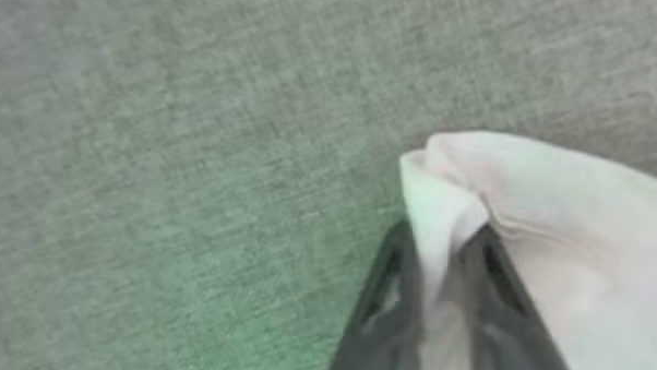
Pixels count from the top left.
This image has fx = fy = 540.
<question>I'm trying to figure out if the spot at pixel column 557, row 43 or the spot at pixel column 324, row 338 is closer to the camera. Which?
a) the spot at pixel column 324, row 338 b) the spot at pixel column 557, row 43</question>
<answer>b)</answer>
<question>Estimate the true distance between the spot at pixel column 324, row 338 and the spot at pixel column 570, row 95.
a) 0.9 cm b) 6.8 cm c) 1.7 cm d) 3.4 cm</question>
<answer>b)</answer>
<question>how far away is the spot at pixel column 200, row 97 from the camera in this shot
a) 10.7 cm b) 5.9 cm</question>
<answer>a)</answer>
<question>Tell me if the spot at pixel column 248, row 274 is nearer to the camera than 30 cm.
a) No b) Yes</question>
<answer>b)</answer>
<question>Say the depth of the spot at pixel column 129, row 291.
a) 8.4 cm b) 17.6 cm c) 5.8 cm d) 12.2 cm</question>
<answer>d)</answer>
